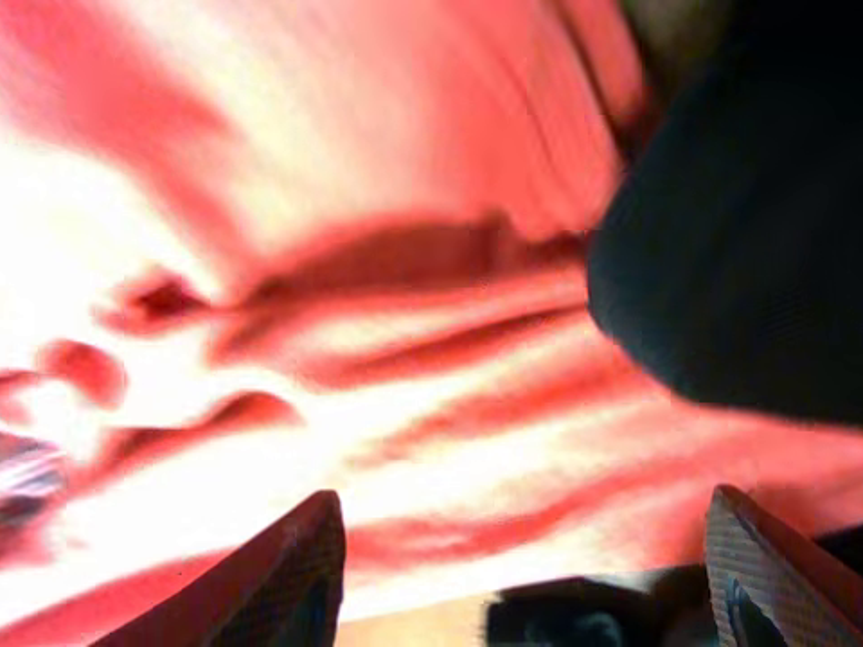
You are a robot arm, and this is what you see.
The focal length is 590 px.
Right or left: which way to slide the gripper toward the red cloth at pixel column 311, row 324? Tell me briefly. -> Left for the red cloth at pixel column 311, row 324.
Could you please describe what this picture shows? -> It is a blurry, brightly lit close-up of wrinkled red or pink fabric, with a large dark shape at the right and two dark, ridged gripper fingers at the bottom.
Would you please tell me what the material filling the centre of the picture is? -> It is wrinkled red or pink fabric, washed out to white where the light is bright.
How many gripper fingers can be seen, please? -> Two gripper fingers can be seen.
